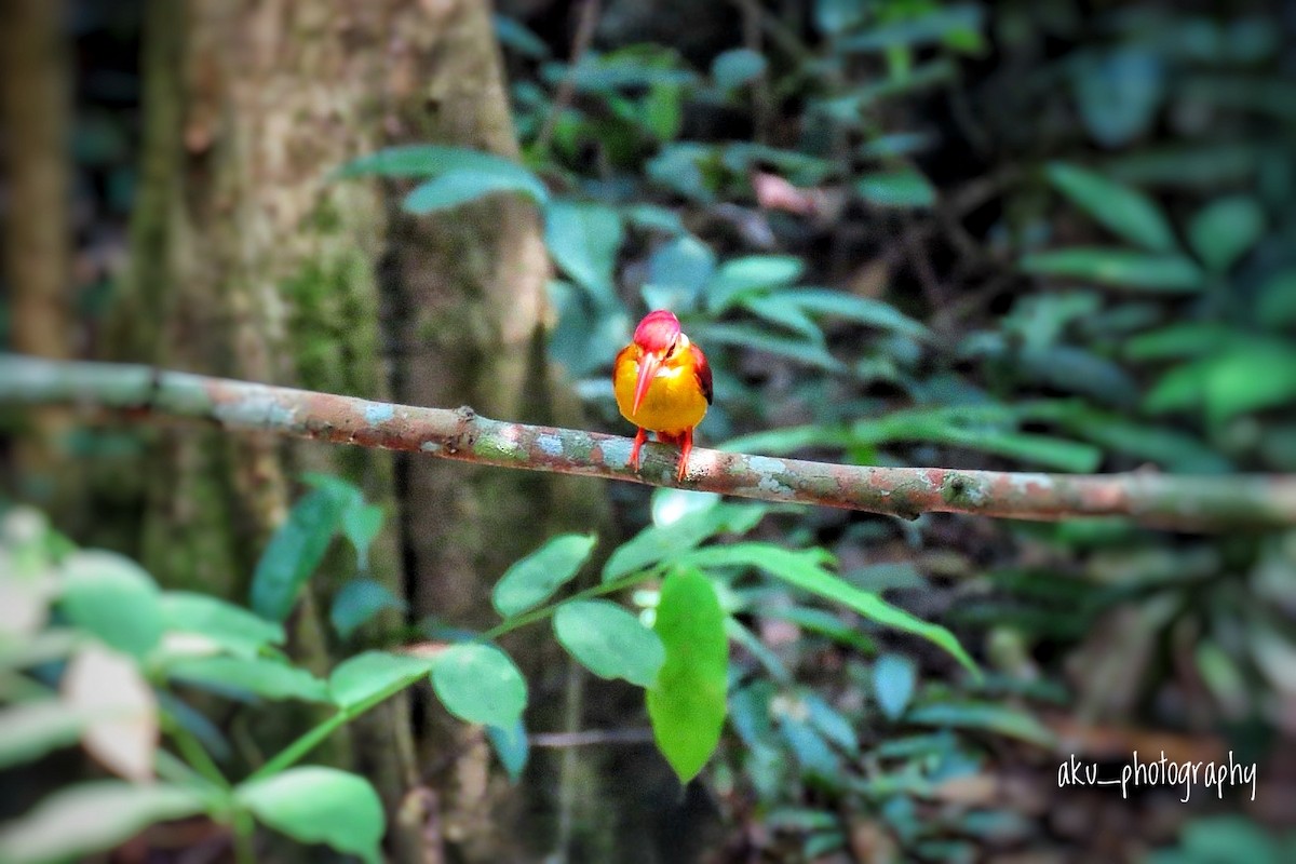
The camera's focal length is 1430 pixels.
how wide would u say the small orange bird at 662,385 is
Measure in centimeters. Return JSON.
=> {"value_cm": 5.0}
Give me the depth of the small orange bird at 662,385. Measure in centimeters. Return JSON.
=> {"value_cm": 72.5}
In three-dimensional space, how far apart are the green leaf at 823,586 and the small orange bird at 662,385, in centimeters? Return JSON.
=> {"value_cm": 14.4}
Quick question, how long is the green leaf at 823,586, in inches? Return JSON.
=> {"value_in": 5.7}
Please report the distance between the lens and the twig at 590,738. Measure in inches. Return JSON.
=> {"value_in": 31.6}
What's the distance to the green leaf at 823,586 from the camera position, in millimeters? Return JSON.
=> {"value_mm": 642}
